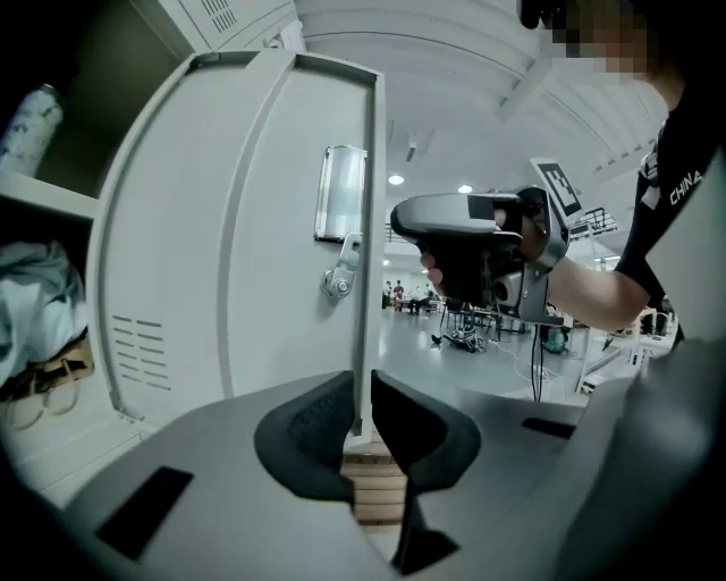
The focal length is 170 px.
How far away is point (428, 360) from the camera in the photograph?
1916 mm

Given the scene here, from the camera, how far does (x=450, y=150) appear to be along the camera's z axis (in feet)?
10.748

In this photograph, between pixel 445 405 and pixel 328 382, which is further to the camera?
pixel 328 382

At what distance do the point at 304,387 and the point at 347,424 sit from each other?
1.60 inches

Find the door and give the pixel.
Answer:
[238,227]

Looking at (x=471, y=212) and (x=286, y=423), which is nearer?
(x=286, y=423)

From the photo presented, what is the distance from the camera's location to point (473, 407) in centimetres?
5.3

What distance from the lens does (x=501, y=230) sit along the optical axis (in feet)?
0.341

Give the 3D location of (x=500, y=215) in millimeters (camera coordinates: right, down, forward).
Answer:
(107, -56, 106)

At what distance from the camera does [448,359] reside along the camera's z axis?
193.2 centimetres

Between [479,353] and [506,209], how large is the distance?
8.670ft

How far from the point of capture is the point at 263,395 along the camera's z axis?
0.209 ft

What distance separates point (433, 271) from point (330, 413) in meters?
0.137

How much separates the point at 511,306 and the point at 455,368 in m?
2.050

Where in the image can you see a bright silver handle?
(339, 193)

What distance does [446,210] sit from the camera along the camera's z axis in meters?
0.109

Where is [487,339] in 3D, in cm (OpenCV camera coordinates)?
(218.2, 92.1, 255.4)

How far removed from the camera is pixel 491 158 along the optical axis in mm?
2881

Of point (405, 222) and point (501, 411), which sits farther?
point (405, 222)
